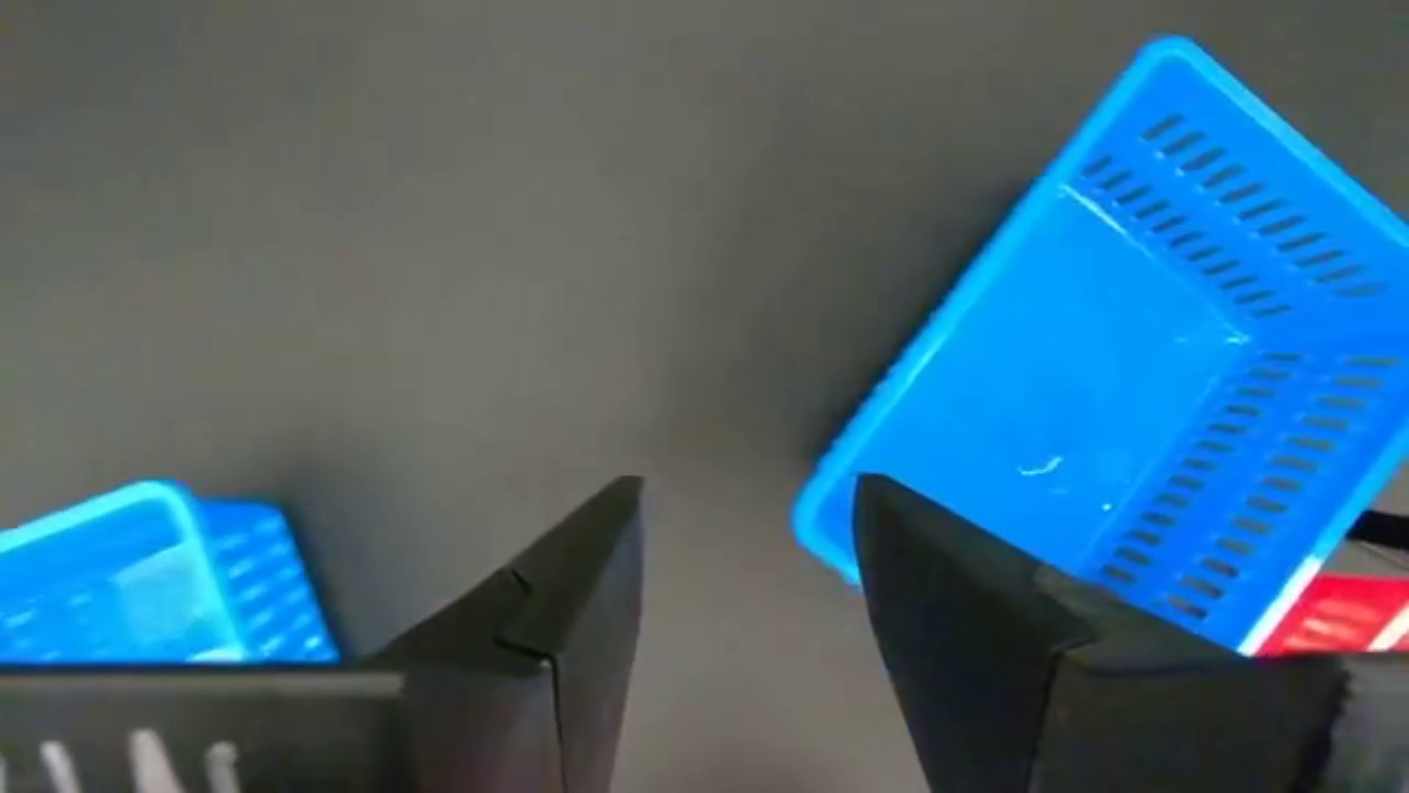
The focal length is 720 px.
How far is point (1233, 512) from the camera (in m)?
0.198
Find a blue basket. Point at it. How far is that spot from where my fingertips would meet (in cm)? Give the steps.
Where the fingertips would meet: pixel (773, 514), depth ≈ 10.9 cm
Blue basket: pixel (1137, 404), depth ≈ 23.2 cm
Ahead = object depth - fingertip depth = 23.2 - 10.9 = 12.3 cm
Right of the fingertips ≈ 13.1 cm
Down from the fingertips ≈ -1.5 cm
Distance = √(ahead² + right² + down²) = √(12.3² + 13.1² + (-1.5)²) = 18.0 cm
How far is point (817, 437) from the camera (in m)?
0.228
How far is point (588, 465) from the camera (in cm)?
22.4
